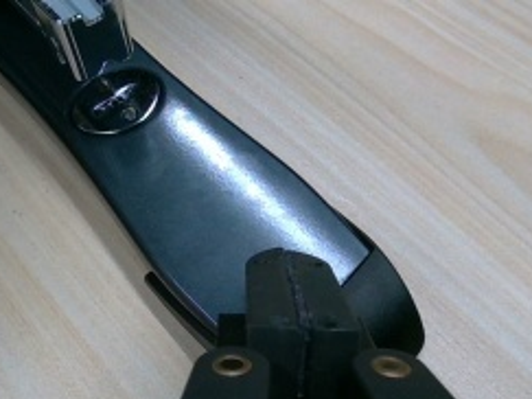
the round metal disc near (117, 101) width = 1.0 in.
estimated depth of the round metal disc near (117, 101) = 5.4 in.
